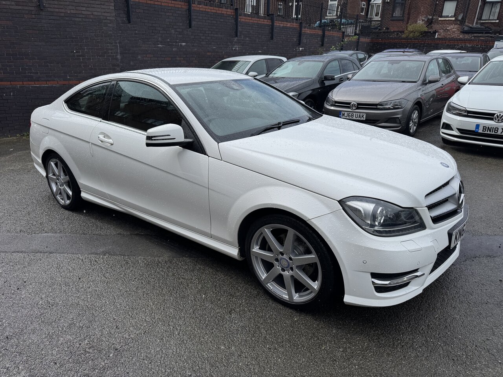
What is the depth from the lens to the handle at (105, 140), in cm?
287.4
